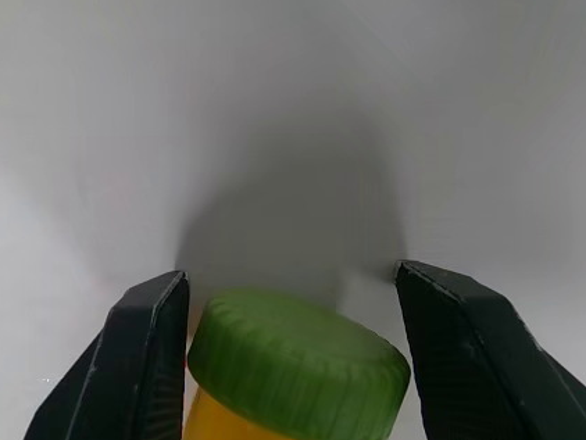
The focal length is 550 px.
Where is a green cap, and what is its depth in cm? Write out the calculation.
Position in the image: (285, 362)
Opposite edges: (196, 331), (399, 407)
Size in pixels = √((399 - 196)² + (407 - 331)²) = 217 px
Actual size ≈ 3.4 cm
Depth = focal length × actual size / size in pixels = 550 × 3.4 / 217 = 8.6 cm
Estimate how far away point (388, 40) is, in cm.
9.6
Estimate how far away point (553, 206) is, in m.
0.100
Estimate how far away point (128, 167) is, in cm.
10.0
